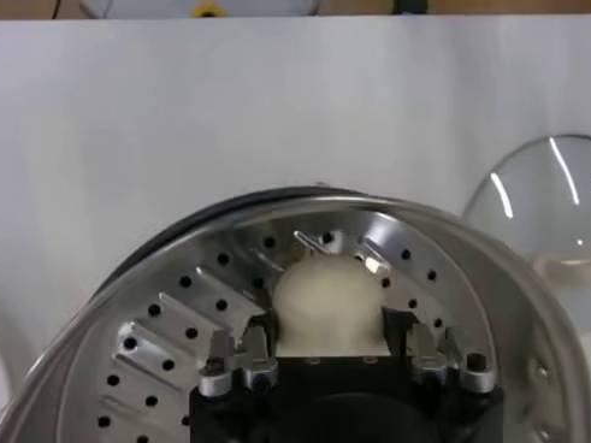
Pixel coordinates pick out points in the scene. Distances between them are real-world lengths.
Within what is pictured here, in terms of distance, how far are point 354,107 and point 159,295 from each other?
264 millimetres

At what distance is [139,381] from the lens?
22.9 centimetres

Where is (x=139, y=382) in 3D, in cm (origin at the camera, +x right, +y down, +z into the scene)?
(-8.9, 9.2, 22.9)

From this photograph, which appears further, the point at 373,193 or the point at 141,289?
the point at 373,193

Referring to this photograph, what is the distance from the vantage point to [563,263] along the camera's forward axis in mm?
394

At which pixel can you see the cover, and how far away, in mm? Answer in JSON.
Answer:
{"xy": [569, 230], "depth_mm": 456}

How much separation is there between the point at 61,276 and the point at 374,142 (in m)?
0.316

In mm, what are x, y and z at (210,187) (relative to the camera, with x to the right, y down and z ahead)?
(-79, -32, 372)

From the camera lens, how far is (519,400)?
251 mm

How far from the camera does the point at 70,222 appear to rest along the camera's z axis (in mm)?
352

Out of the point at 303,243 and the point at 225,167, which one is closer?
the point at 303,243

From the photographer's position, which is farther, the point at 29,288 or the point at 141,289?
the point at 29,288

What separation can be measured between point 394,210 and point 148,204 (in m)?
0.258

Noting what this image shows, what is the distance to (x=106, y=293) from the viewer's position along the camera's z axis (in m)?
0.156

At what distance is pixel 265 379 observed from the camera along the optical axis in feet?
0.481

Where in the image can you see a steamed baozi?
(329, 301)

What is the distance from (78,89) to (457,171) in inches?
14.61

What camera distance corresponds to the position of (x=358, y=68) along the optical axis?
15.33 inches

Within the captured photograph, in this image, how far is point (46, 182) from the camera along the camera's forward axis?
345 millimetres
